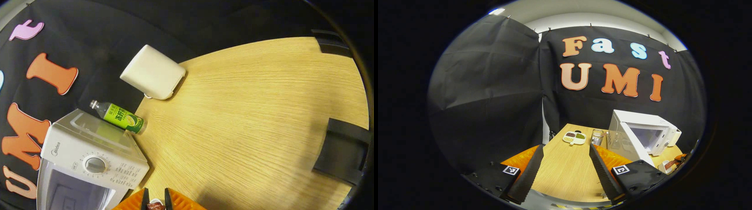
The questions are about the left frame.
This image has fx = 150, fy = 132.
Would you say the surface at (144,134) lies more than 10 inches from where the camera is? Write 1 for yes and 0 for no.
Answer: 1
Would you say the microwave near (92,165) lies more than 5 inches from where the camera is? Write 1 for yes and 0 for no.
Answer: 1
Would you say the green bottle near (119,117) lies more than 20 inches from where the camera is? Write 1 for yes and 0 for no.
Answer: 0
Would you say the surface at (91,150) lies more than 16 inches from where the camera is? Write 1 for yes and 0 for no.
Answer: 0
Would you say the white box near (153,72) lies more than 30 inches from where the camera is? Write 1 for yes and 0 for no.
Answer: 0
